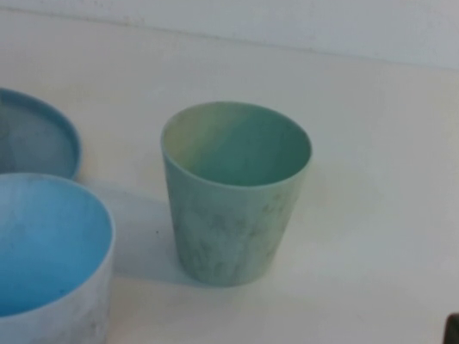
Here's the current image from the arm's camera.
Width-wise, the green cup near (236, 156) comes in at 7 cm.
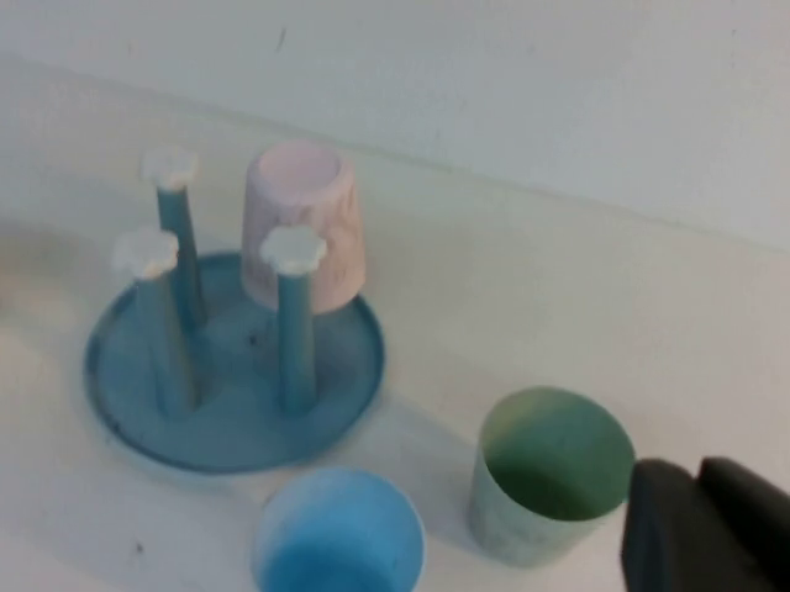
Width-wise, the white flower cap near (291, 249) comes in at 3 cm.
